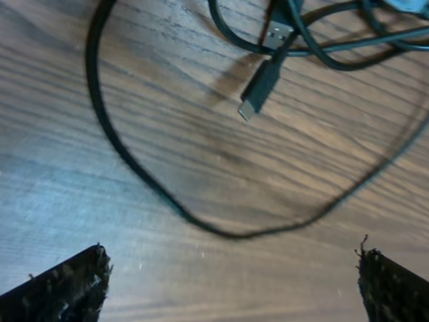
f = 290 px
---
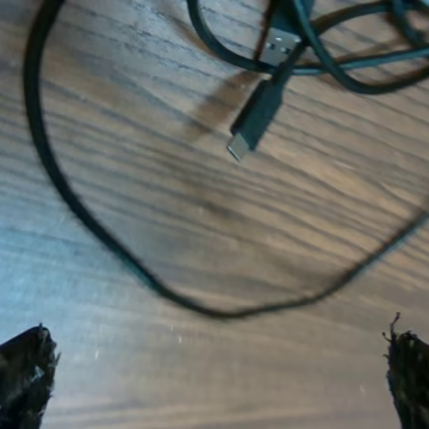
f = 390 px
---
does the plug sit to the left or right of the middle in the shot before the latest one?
Right

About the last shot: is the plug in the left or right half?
Right

